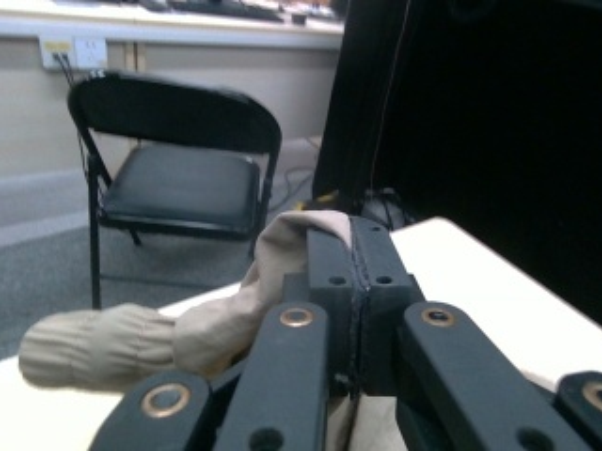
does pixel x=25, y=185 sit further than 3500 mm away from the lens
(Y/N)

N.

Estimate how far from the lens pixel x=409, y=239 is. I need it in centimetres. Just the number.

68

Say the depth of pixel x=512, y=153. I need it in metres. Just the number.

1.37

